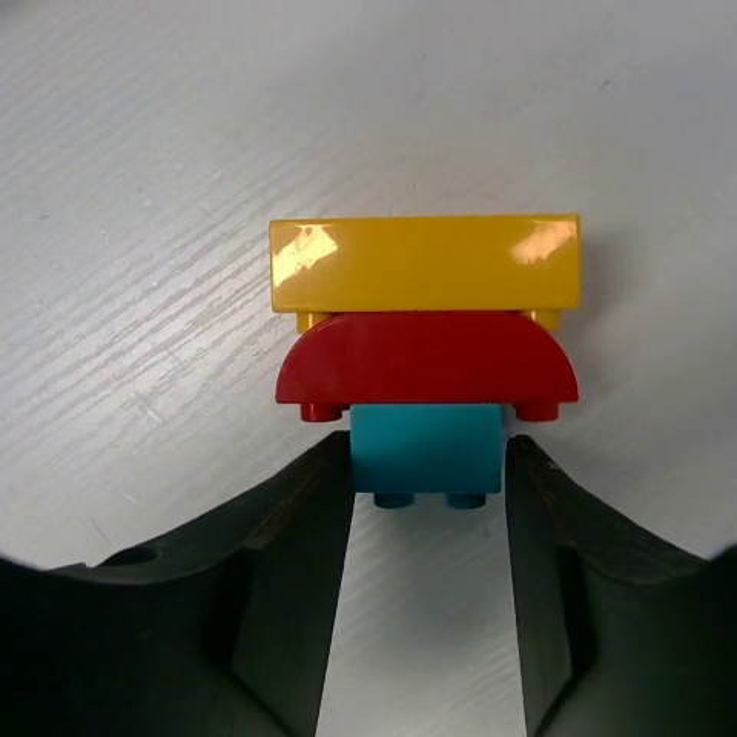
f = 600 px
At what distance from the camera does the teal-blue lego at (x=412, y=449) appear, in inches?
4.9 in.
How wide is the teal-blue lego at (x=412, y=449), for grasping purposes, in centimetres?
1.9 cm.
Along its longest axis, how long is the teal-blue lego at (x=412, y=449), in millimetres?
31 mm.
